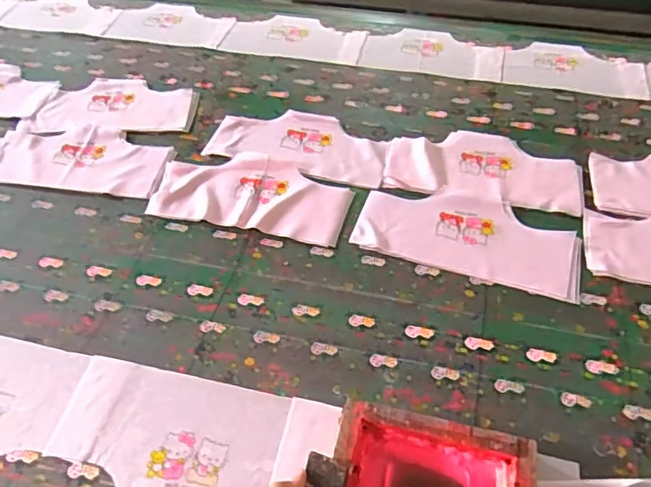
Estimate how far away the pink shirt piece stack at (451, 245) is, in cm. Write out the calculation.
Edge pixels: (364, 204), (580, 264)
Physical span ≈ 33.5 cm
Span in the image = sqrt((580 - 364)^2 + (264 - 204)^2) = 224 px
Focal length ≈ 530 px
Distance = focal length * physical span / span in the image = 530 * 33.5 / 224 = 79.3 cm
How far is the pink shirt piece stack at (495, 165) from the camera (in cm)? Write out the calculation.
Edge pixels: (386, 153), (582, 183)
Physical span ≈ 32.8 cm
Span in the image = sqrt((582 - 386)^2 + (183 - 153)^2) = 198 px
Distance = focal length * physical span / span in the image = 530 * 32.8 / 198 = 87.8 cm
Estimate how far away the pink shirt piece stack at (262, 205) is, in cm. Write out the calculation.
Edge pixels: (162, 176), (348, 211)
Physical span ≈ 30.0 cm
Span in the image = sqrt((348 - 162)^2 + (211 - 176)^2) = 189 px
Distance = focal length * physical span / span in the image = 530 * 30.0 / 189 = 84.1 cm
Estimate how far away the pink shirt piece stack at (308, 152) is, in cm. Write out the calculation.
Edge pixels: (218, 126), (384, 161)
Physical span ≈ 29.8 cm
Span in the image = sqrt((384 - 218)^2 + (161 - 126)^2) = 170 px
Distance = focal length * physical span / span in the image = 530 * 29.8 / 170 = 92.9 cm
